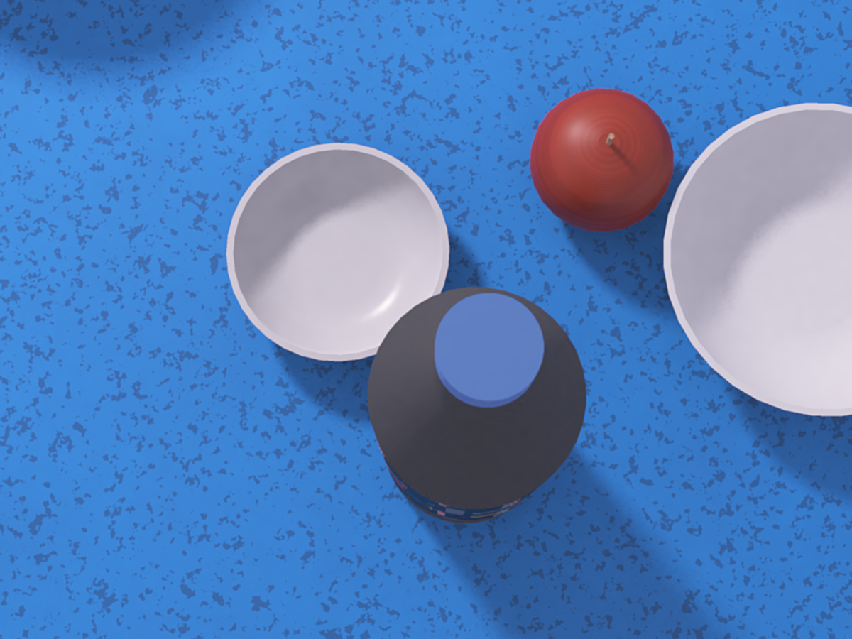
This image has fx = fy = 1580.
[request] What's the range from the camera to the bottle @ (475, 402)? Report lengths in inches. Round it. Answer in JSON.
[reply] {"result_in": 17}
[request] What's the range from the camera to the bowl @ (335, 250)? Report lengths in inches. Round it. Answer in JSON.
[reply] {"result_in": 29}
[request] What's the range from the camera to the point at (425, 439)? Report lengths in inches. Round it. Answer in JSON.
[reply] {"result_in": 20}
